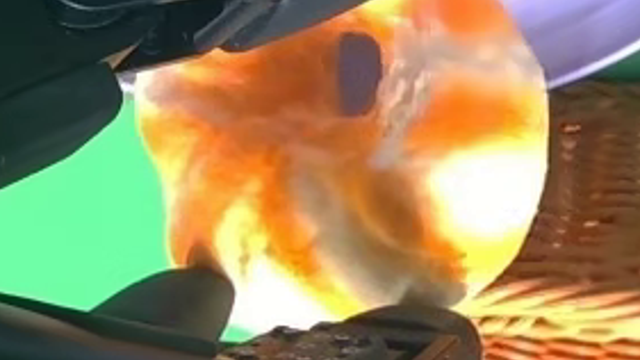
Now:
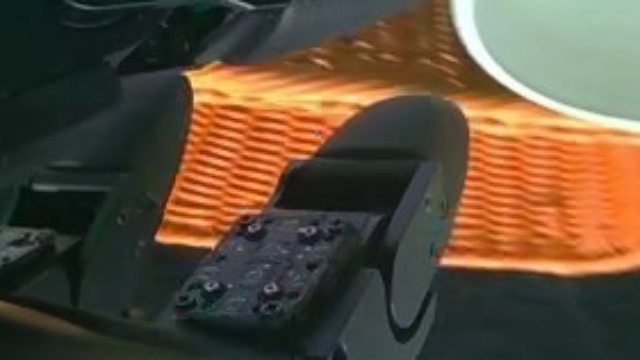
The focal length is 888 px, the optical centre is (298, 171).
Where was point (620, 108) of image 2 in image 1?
out of view
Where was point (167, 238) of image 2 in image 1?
out of view
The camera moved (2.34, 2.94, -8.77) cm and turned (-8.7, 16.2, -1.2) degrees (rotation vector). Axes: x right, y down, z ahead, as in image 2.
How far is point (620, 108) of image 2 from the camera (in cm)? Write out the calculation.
Match in image 1: out of view, so can't triangulate
Depth by eye ≈ 27.9 cm
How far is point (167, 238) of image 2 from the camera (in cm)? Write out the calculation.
Match in image 1: out of view, so can't triangulate
Depth by eye ≈ 44.5 cm
